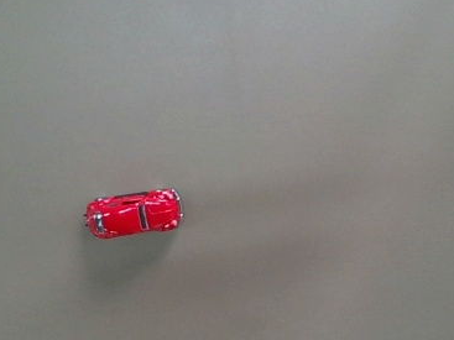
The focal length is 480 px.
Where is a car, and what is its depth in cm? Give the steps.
Position in the image: (134, 214)
Edges: (85, 221), (180, 208)
Size in pixels = √((180 - 85)² + (221 - 208)²) = 96 px
Physical size ≈ 9.7 cm
Depth = focal length · physical size / size in pixels = 480 · 9.7 / 96 = 48.5 cm
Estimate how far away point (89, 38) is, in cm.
51.8
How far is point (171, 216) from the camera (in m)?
0.493
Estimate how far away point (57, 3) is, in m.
0.510
